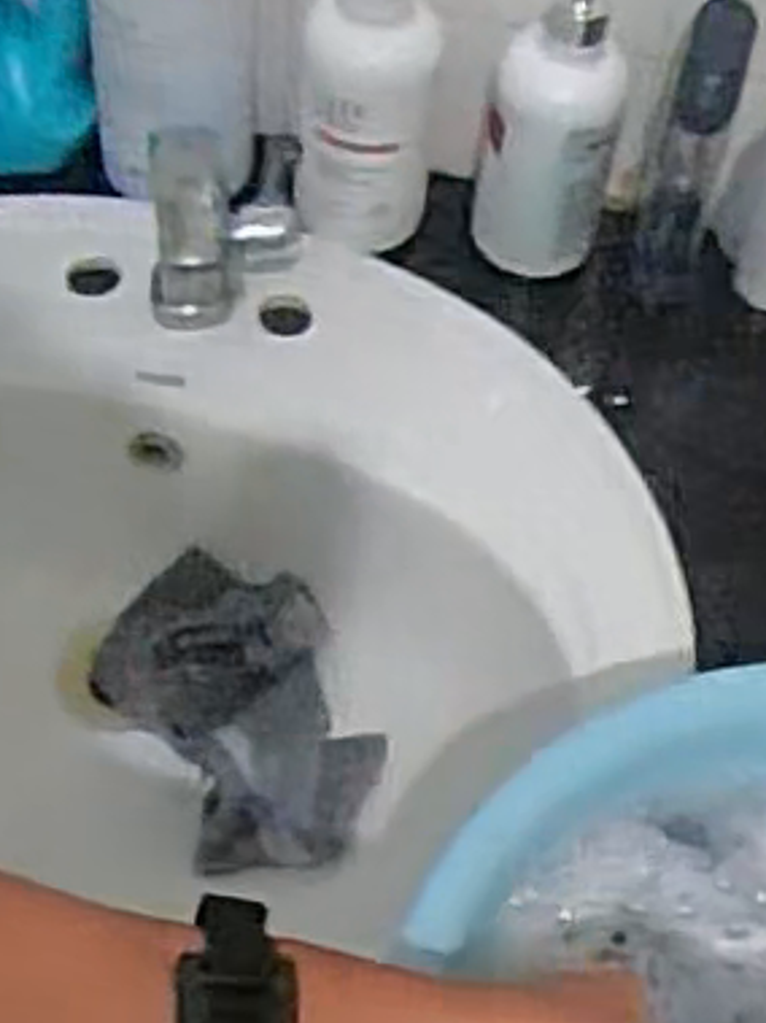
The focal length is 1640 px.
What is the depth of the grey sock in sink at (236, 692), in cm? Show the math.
Endpoints: (156, 573), (333, 865)
Actual span ≈ 17.1 cm
Apparent span = √((333 - 156)² + (865 - 573)²) = 341 px
Distance = focal length × actual span / apparent span = 1640 × 17.1 / 341 = 82.2 cm
